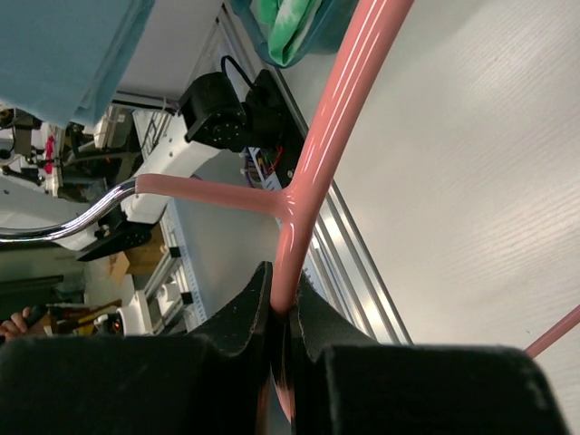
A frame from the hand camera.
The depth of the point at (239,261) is 66.5 centimeters.
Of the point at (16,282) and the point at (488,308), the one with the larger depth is the point at (16,282).
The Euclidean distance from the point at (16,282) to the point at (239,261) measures 499.1 centimeters.
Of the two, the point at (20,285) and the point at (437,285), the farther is the point at (20,285).
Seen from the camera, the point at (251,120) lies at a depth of 48.2 centimeters.
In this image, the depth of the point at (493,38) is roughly 30.5 centimeters.
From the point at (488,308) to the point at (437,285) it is 5.2 centimeters.
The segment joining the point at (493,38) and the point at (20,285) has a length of 547.7 centimeters.
